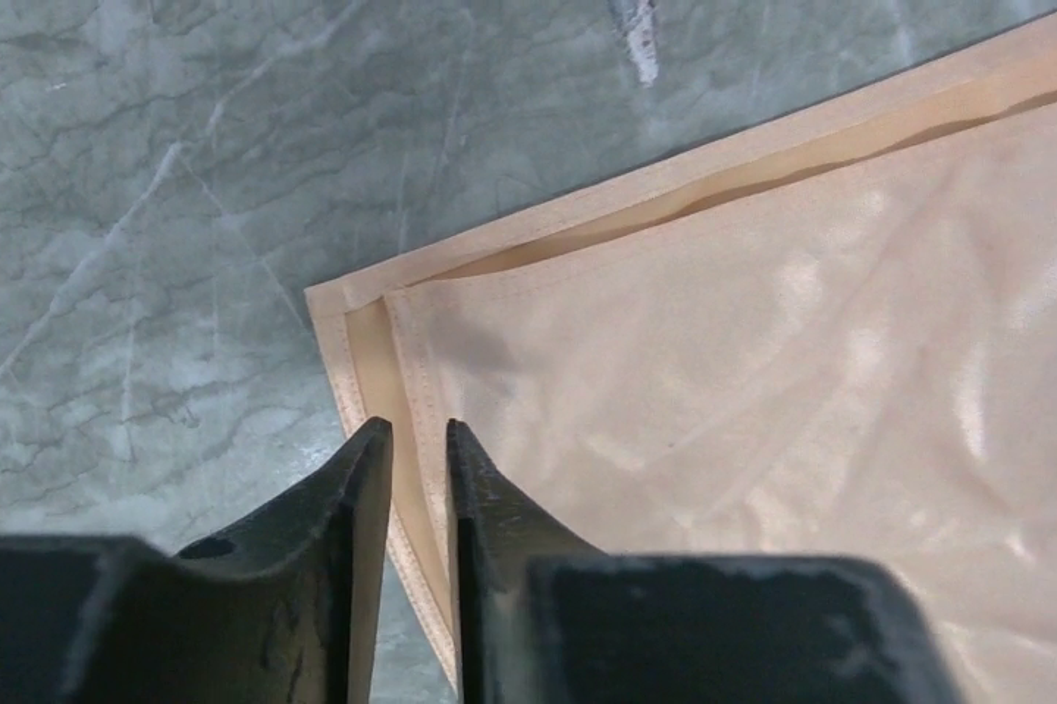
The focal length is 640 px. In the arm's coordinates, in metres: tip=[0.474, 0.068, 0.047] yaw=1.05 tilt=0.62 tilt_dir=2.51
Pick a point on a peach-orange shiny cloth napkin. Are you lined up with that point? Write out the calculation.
Peach-orange shiny cloth napkin: pixel (740, 345)
Spot straight below the gripper: (413, 386)
Offset right in the image ~ 0.096 m
Offset up in the image ~ 0.011 m
Image right, in the arm's axes = (cos(yaw), sin(yaw)) = (cos(1.05), sin(1.05)) = (0.498, 0.867)
Image up, in the arm's axes = (-sin(yaw), cos(yaw)) = (-0.867, 0.498)
Move = offset right * image right + offset up * image up = 0.096 * (0.498, 0.867) + 0.011 * (-0.867, 0.498) = (0.038, 0.089) m
Target = tip + move = (0.474, 0.068) + (0.038, 0.089) = (0.512, 0.157) m
Distance to move = sqrt(0.038**2 + 0.089**2) = 0.097 m
Lined up (within 0.02 m)? 0.097 >= 0.02, so no
